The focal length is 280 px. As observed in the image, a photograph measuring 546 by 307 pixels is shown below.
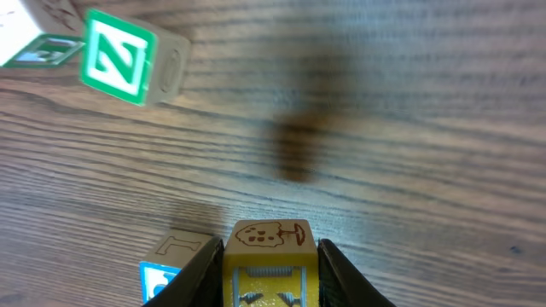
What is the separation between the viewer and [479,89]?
0.383 ft

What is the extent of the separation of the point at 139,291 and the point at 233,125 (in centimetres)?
14.0

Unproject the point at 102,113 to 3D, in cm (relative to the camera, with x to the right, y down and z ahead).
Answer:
(-9.3, -2.1, 15.2)

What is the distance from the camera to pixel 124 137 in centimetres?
15.4

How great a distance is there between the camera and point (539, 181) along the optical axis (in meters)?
0.12

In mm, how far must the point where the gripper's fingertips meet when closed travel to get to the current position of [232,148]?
65

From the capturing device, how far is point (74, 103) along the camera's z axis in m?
0.15

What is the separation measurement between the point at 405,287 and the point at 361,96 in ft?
0.36

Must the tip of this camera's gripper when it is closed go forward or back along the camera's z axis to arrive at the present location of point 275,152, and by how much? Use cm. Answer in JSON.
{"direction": "forward", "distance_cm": 4.7}

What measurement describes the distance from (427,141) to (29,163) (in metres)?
0.23

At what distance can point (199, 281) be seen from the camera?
6.4 cm

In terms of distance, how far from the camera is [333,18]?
0.12 m

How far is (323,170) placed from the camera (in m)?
0.14

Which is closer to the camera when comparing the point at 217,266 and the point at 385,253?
the point at 217,266

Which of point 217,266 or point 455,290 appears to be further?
point 455,290

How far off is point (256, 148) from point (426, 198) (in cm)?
8.7

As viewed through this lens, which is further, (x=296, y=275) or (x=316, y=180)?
(x=316, y=180)

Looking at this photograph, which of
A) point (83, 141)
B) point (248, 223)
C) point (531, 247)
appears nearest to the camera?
point (248, 223)

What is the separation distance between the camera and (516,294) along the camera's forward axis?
142 millimetres

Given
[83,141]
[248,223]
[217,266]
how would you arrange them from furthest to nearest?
[83,141]
[248,223]
[217,266]

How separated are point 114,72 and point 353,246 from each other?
0.14 meters

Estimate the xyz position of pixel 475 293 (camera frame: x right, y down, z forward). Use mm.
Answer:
(109, 76, 146)

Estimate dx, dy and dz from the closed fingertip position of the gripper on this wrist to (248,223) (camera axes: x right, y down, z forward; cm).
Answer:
(-0.8, -0.7, 1.3)

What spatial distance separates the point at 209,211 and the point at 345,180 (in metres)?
0.08

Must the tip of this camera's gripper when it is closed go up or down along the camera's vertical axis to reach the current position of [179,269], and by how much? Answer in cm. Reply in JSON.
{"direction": "down", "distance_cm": 2.4}

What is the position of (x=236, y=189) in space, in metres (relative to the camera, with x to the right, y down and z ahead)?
(-0.018, 0.021, 0.152)

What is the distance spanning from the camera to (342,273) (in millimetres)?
68
